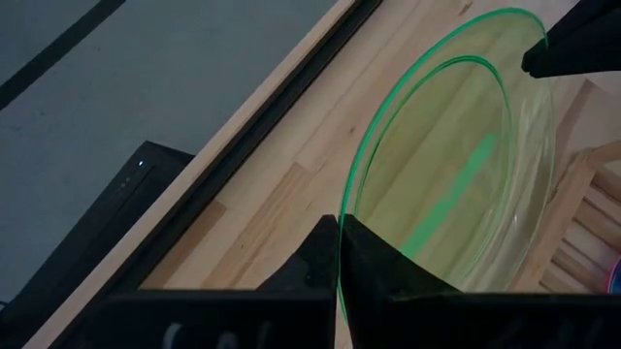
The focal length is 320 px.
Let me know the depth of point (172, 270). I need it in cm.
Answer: 28.4
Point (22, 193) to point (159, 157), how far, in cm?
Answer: 80.5
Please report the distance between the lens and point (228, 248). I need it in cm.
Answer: 29.4
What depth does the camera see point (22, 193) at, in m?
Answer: 1.070
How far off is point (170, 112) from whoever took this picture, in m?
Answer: 1.187
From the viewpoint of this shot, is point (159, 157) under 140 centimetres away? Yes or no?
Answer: Yes.
